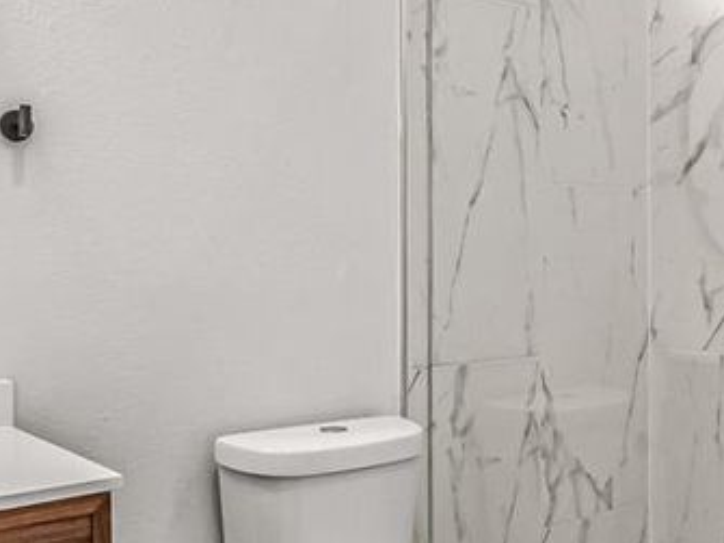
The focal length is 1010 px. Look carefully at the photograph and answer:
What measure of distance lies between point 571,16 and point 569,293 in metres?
0.55

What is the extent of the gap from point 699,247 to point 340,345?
774 mm

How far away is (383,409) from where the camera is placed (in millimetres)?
2228

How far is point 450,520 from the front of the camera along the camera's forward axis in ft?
7.24

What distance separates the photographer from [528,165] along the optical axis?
80.6 inches

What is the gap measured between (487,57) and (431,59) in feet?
0.52

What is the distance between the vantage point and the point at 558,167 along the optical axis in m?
2.00

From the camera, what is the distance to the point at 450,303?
220 centimetres

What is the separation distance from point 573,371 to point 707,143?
0.53m

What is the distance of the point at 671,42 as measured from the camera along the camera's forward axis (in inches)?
70.3

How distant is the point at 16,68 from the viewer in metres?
1.74

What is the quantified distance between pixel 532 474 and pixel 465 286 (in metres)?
0.42

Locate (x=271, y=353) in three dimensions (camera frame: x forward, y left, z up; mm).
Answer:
(2054, 182, -166)

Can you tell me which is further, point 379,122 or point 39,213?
point 379,122

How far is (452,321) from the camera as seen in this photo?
7.20 feet

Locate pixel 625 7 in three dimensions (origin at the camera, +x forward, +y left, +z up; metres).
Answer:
(1.86, -0.50, 0.49)

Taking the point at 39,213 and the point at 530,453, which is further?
the point at 530,453

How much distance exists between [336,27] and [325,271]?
0.52 m

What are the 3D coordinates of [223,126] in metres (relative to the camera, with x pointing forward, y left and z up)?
(1.97, 0.27, 0.28)

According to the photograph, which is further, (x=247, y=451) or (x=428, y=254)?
(x=428, y=254)

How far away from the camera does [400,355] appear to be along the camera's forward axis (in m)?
2.26
